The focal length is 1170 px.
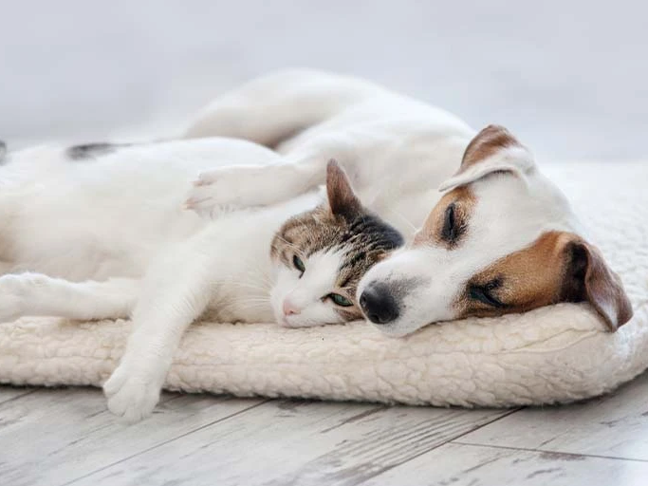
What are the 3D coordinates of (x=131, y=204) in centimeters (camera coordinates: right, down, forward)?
(-43, -9, 259)

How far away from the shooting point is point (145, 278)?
7.68ft

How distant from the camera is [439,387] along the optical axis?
206cm

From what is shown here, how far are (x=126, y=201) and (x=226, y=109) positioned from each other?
26.0 inches

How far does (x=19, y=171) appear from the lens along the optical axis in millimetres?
2726

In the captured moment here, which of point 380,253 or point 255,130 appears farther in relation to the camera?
point 255,130

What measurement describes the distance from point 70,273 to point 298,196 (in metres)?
0.54

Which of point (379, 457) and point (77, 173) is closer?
point (379, 457)

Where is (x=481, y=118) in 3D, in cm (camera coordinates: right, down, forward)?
(56, -44, 420)

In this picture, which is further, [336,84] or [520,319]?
[336,84]

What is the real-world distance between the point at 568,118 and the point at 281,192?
205 cm

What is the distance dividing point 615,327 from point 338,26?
102 inches

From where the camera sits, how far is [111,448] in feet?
6.31

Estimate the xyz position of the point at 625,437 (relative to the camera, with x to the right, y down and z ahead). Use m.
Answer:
(0.50, 0.32, 1.97)

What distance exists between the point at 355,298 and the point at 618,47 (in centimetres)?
235

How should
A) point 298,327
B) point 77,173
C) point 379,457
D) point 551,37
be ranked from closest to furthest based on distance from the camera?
point 379,457 → point 298,327 → point 77,173 → point 551,37

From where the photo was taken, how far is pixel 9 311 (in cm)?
216

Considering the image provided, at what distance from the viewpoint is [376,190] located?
2.56m

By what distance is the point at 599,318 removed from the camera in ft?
6.65

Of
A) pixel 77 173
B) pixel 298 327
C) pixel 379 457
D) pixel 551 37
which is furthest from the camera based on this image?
pixel 551 37

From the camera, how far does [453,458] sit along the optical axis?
1.87m

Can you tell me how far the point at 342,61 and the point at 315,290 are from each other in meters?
2.31

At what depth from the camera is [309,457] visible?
74.2 inches
